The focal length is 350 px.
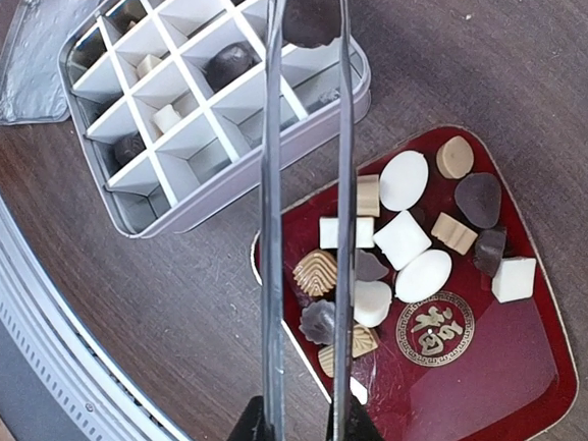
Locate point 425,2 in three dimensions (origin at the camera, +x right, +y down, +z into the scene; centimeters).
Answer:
(9.6, -16.1, 20.8)

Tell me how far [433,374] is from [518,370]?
0.068m

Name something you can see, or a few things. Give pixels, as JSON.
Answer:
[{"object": "dark chocolate", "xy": [310, 11]}]

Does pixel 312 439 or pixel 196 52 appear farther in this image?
pixel 312 439

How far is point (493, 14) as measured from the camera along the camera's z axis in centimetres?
19.7

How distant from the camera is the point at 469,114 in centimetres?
20.6

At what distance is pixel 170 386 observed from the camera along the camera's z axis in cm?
26.2

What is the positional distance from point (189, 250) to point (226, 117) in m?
0.103

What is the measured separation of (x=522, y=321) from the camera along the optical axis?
7.89 inches

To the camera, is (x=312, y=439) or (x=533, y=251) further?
(x=312, y=439)

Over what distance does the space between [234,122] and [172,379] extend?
0.701ft

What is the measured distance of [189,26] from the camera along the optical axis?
0.708 ft

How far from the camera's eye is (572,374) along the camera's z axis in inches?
7.00

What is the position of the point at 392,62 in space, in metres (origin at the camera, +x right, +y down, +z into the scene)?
(0.068, -0.109, 0.216)

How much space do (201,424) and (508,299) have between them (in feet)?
0.856

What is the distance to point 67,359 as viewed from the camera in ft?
0.951

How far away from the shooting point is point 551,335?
191mm

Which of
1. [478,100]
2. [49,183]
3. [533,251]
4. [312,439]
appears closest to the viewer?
[533,251]
